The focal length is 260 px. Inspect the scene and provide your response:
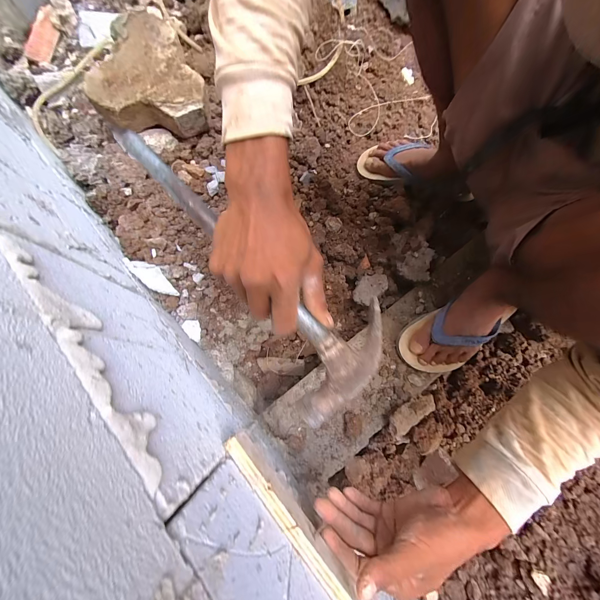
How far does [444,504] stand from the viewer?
0.271 metres

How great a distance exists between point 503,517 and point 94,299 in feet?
1.424

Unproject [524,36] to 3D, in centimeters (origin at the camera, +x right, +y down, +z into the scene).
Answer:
(23.7, -27.8, 27.5)

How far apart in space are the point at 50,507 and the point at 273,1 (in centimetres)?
31.2

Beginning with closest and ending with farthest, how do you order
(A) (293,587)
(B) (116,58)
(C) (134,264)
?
(A) (293,587) → (C) (134,264) → (B) (116,58)

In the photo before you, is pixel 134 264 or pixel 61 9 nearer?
pixel 134 264

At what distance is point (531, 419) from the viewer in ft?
0.944

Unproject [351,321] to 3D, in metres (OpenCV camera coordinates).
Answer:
(0.111, 0.047, 0.558)

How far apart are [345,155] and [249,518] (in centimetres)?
68.9

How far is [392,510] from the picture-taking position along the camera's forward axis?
0.982ft

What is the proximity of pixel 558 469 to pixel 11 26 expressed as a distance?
1.361m

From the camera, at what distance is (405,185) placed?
57.6 cm

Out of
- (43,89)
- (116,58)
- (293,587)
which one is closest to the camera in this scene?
(293,587)

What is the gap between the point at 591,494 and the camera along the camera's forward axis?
35.6 cm

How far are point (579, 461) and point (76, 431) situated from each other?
1.387 ft

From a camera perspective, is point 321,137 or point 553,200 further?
point 321,137

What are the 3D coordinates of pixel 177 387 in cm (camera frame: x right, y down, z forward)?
(-11.8, 8.4, 25.0)

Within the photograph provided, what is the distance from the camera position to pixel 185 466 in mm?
173

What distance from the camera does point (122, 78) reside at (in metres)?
0.446

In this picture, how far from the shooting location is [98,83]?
1.445 feet

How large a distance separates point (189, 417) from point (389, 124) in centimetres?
75.2

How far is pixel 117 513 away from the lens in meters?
0.110
